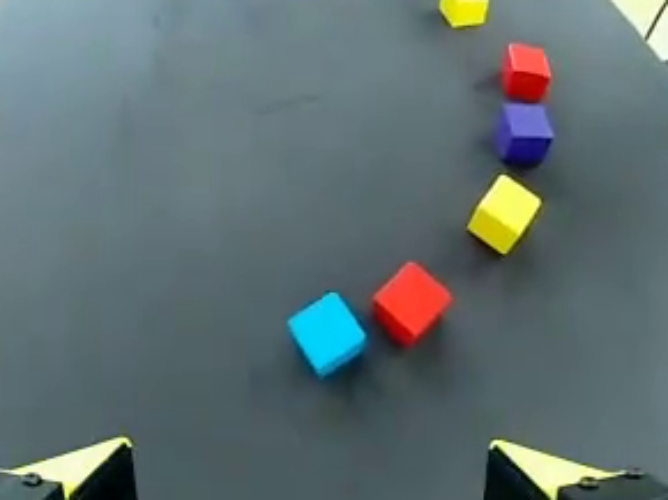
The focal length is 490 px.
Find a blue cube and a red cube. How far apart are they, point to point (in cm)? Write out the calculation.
Blue cube: at (328, 335), depth ≈ 24.5 cm
Red cube: at (411, 300), depth ≈ 24.8 cm
Difference in the image plane ≈ 4.7 cm
Depth difference = 24.8 − 24.5 = 0.3 cm
Distance = √(difference in the image plane² + depth difference²) = √(4.7² + 0.3²) = 4.7 cm
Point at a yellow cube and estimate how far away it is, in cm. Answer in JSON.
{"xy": [507, 208], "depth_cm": 26.5}
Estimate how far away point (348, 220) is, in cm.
30.1
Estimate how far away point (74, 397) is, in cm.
26.7
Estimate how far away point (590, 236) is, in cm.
28.7
